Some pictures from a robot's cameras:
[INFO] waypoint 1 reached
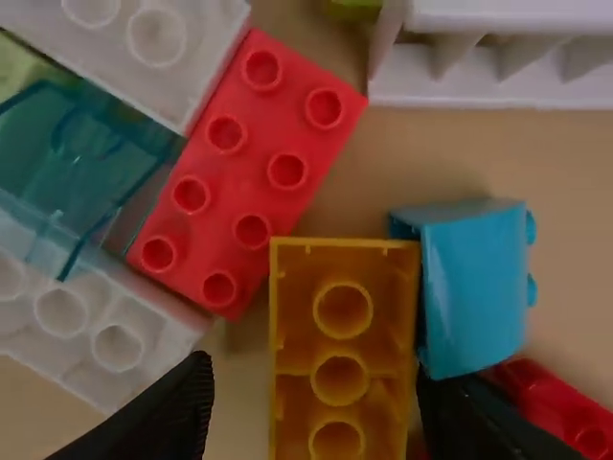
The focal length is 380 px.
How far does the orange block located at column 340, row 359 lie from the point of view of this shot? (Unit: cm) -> Approx. 9cm.
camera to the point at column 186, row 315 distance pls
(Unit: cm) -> Approx. 9cm.
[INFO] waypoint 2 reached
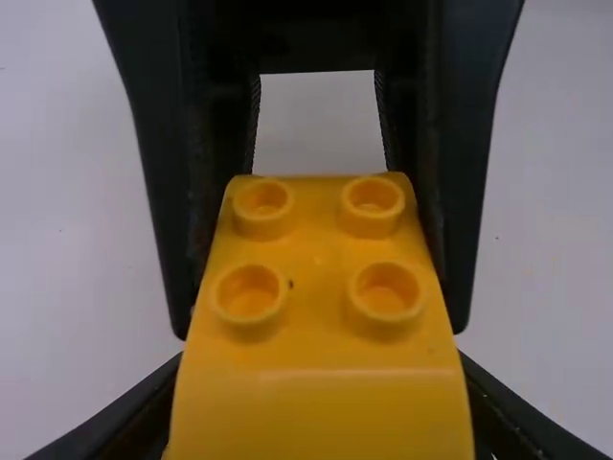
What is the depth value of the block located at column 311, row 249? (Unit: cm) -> Approx. 6cm.
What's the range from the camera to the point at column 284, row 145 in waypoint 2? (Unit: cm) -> Approx. 17cm.
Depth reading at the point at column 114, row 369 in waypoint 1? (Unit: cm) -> Approx. 9cm.
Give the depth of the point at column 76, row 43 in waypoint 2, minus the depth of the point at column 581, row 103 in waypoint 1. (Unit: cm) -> 15cm.
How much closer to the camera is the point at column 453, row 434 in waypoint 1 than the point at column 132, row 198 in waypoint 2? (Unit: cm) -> 8cm.
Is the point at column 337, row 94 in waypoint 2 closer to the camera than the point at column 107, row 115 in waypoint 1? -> No.
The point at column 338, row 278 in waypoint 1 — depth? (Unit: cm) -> Approx. 8cm.
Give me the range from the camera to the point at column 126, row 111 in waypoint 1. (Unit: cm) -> Approx. 8cm.
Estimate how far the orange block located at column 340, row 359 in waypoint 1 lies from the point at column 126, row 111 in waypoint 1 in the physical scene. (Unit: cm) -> Approx. 7cm.
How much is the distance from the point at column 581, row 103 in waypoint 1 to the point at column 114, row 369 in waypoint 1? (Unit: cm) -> Approx. 14cm.
